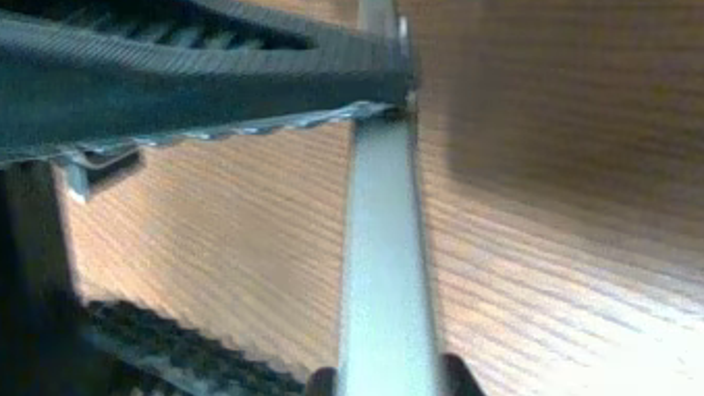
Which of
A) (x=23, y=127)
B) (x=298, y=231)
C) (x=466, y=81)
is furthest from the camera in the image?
(x=298, y=231)

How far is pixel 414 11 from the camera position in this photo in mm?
228

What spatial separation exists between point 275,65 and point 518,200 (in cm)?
13.2

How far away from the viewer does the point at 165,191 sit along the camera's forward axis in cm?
36.9

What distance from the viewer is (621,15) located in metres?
0.172

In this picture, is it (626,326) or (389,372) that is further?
(626,326)

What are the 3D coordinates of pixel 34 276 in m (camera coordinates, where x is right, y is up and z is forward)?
(-0.066, -0.016, 0.142)

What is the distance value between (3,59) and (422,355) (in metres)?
0.054

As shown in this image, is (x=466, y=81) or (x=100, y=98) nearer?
(x=100, y=98)

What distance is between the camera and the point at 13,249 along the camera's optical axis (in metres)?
0.134

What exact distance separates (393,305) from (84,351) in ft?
0.334

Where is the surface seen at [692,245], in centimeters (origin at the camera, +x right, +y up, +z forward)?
(8.1, -1.1, 15.9)

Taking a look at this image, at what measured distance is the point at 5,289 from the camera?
13.5cm

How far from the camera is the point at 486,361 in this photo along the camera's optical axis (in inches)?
8.07

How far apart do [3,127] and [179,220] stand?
0.964 ft

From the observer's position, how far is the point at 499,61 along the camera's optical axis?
20.2 cm

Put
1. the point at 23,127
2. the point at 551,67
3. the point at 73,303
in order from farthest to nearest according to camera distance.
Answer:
the point at 551,67, the point at 73,303, the point at 23,127

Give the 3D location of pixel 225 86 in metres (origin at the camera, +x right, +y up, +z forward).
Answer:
(-0.014, 0.012, 0.074)

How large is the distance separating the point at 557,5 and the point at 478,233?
71 millimetres

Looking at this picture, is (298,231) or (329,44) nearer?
(329,44)

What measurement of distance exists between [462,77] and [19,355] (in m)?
0.145

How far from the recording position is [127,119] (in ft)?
0.236

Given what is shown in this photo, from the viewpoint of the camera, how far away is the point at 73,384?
0.150m
